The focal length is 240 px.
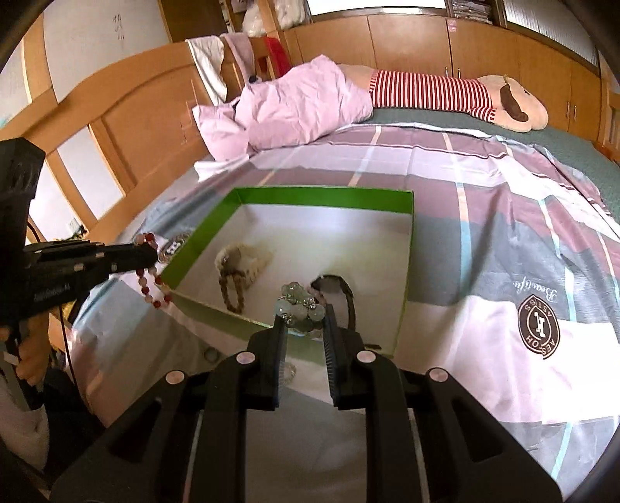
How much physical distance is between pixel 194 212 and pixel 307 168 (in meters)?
0.275

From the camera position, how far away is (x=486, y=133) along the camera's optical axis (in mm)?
481

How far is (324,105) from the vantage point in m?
0.606

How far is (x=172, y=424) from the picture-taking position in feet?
0.149

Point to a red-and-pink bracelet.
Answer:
(153, 288)

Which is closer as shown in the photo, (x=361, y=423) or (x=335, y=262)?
(x=361, y=423)

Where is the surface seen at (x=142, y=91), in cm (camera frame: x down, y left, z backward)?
(-44.9, 45.9, -43.1)

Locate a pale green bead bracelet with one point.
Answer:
(299, 301)

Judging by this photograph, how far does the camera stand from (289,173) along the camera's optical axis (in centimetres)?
52.4

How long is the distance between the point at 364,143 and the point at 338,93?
0.217 meters

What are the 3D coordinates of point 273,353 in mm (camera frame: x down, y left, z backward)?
(38, 12, -82)

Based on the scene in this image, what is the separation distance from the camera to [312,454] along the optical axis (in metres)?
0.155

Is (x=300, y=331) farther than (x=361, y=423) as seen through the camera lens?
No

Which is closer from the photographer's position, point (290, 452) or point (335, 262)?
point (290, 452)

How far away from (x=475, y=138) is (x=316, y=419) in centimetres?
74.0

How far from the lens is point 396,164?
46.3cm

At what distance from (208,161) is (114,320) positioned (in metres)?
0.525

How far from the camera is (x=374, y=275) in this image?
28.2cm

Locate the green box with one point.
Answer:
(407, 248)

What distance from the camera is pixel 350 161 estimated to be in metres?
0.506
